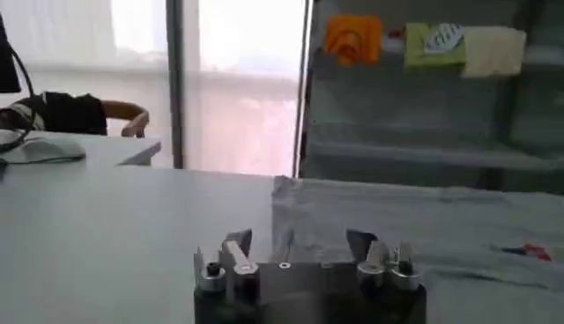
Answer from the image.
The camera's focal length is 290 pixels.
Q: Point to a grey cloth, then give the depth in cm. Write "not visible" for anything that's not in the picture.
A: [423, 220], 40.6cm
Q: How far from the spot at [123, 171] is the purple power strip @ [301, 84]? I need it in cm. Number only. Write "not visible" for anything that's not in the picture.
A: not visible
